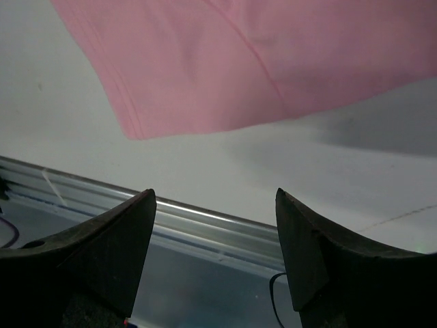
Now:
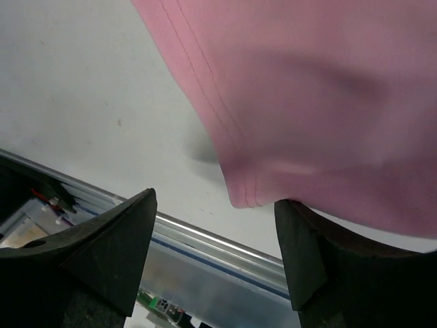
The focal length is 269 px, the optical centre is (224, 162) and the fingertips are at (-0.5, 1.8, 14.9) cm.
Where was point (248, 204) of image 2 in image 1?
[137, 136]
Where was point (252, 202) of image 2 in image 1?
[140, 134]
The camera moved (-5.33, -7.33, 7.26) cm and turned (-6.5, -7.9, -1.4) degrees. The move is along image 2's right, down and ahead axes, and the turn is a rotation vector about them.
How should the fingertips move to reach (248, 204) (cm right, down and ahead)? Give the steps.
Match in image 1: (137, 136)
Lens distortion: small
Without the rotation = (137, 136) rotated by (6.5, 7.9, 1.4) degrees = (176, 104)
Parallax in y = 104 - 204 = -100 px
Pixels from centre = 104 - 162 = -58 px
Depth = (focal length × move down - pixels from centre × move ahead) / parallax = (269 × (-7.33) - (-58) × 7.26) / (-100) = (-1971.77 - (-421.08)) / (-100) = -1550.69 / (-100) = 15.5 cm
Right of the camera = (x - centre x) × depth / focal length = (248 - 224) × 15.5 / 269 = 1.4 cm
Down from the camera = (y - centre y) × depth / focal length = (204 - 162) × 15.5 / 269 = 2.4 cm
From the fingertips = (right, down, depth) - fingertips = (1.4, 2.4, 15.5) - (-0.5, 1.8, 14.9) = (1.9, 0.6, 0.6) cm
Would closing now pinch that exact spot? yes
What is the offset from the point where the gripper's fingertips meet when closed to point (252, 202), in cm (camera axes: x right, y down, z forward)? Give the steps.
Match in image 1: (140, 134)
Lens distortion: small
Without the rotation = (140, 134) rotated by (6.5, 7.9, 1.4) degrees = (179, 102)
Parallax in y = 102 - 202 = -100 px
Pixels from centre = 102 - 162 = -60 px
Depth = (focal length × move down - pixels from centre × move ahead) / parallax = (269 × (-7.33) - (-60) × 7.26) / (-100) = (-1971.77 - (-435.6)) / (-100) = -1536.17 / (-100) = 15.4 cm
Right of the camera = (x - centre x) × depth / focal length = (252 - 224) × 15.4 / 269 = 1.6 cm
Down from the camera = (y - centre y) × depth / focal length = (202 - 162) × 15.4 / 269 = 2.3 cm
From the fingertips = (right, down, depth) - fingertips = (1.6, 2.3, 15.4) - (-0.5, 1.8, 14.9) = (2.1, 0.5, 0.5) cm
Would closing now pinch that exact spot? maybe
